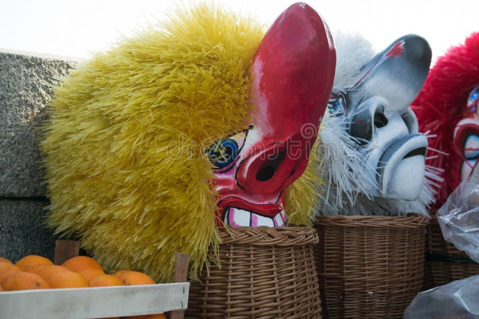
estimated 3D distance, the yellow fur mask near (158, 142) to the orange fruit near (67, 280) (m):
0.34
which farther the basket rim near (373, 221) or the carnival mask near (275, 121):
basket rim
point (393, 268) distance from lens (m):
1.91
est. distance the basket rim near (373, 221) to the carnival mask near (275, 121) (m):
0.47
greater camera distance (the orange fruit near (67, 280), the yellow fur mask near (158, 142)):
yellow fur mask
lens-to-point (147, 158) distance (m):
1.47
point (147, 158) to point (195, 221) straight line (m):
0.16
